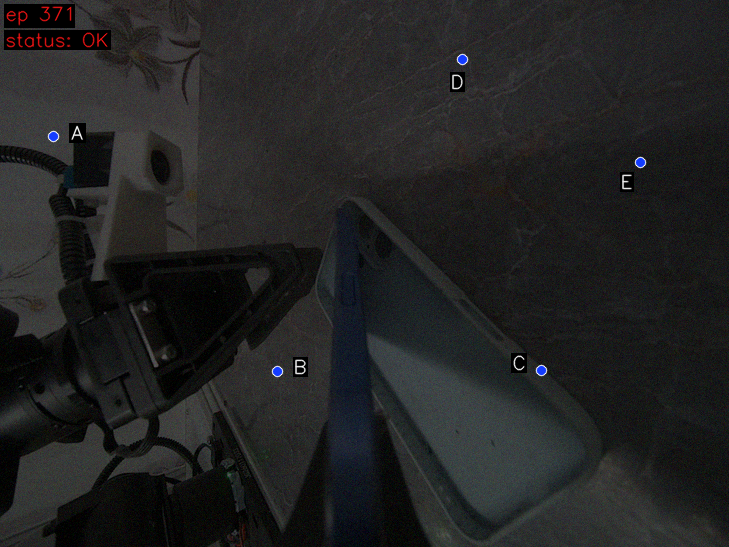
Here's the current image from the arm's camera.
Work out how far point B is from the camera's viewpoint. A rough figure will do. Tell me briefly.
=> 28cm or so.
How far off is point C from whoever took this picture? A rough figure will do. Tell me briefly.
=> Roughly 11cm.
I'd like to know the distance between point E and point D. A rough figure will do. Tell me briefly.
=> Best guess: 8cm.
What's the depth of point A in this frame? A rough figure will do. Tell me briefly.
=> About 41cm from the camera.
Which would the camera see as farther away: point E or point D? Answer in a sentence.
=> Point D is deeper.
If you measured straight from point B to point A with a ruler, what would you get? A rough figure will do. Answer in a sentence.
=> That's roughly 45cm.
